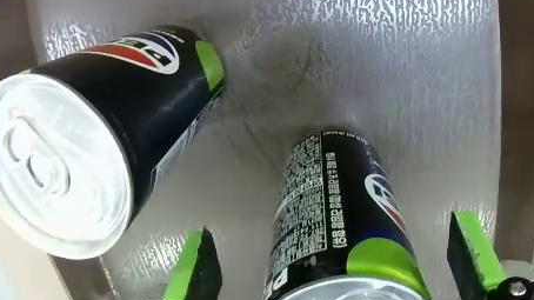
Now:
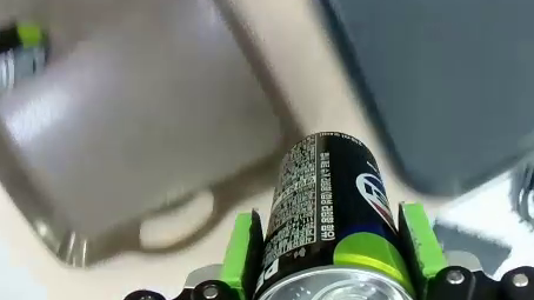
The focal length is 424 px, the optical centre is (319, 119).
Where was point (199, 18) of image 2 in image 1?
[472, 142]
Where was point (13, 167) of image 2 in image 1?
hidden
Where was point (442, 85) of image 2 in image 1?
out of view
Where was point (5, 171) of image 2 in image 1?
hidden
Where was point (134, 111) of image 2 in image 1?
hidden
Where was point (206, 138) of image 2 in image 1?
hidden
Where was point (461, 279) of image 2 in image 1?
on the gripper
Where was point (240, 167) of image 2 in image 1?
out of view
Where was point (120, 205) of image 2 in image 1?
out of view
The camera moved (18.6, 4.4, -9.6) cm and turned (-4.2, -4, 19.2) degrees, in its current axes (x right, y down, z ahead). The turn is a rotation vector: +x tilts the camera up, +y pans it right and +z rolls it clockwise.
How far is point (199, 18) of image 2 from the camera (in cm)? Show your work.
Match in image 1: (472, 142)
Lens distortion: too large to triangulate
Depth ≈ 30.9 cm
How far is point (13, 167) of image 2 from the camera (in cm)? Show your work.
Match in image 1: hidden, so can't triangulate
Depth ≈ 33.5 cm
